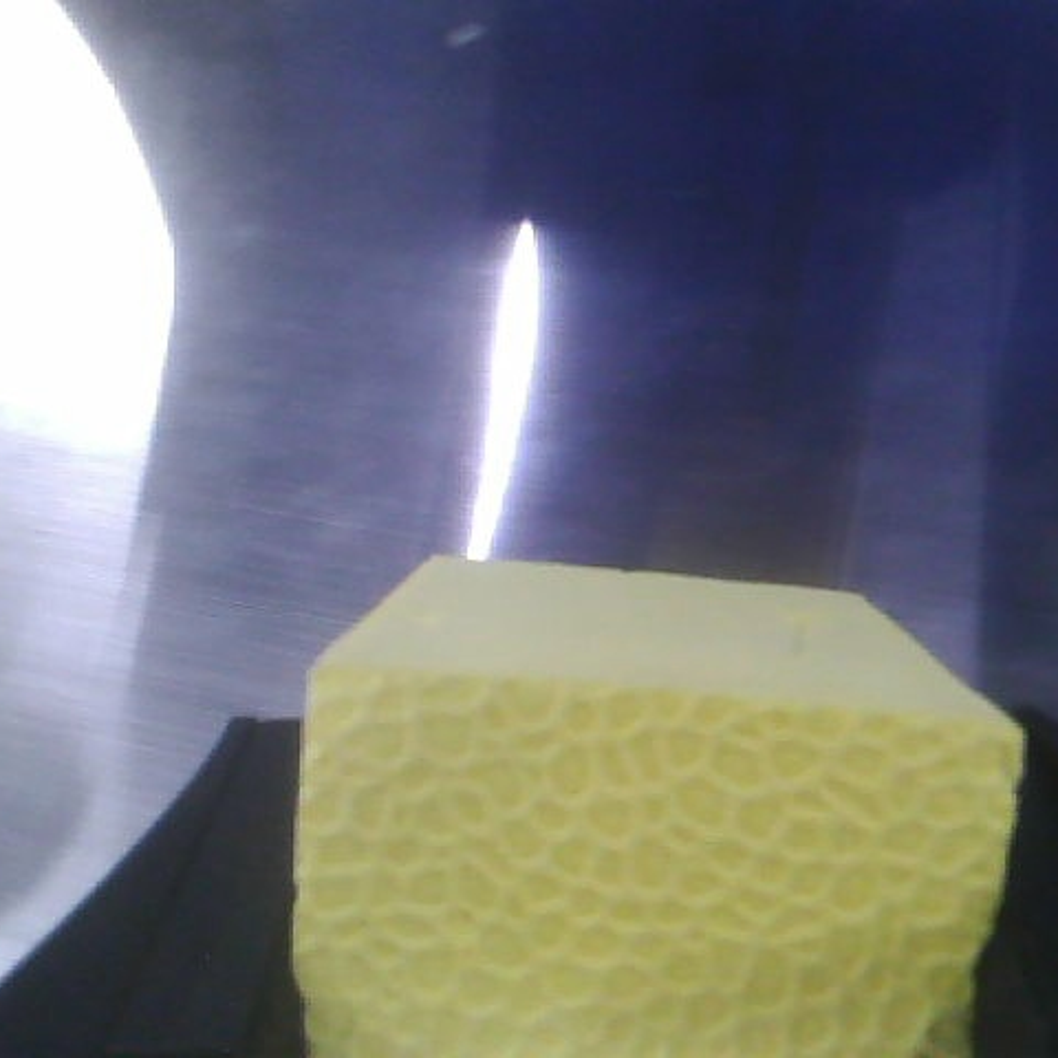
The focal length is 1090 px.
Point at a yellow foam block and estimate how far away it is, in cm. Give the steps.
Pixel: (622, 814)
Endpoints: (300, 808), (1012, 808)
Span in pixels = 1012 - 300 = 712 px
Real span ≈ 5.5 cm
Depth = focal length × real span / span in pixels = 1090 × 5.5 / 712 = 8.4 cm
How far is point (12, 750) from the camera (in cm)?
23.1
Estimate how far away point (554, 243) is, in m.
0.234
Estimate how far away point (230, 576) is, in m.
0.229
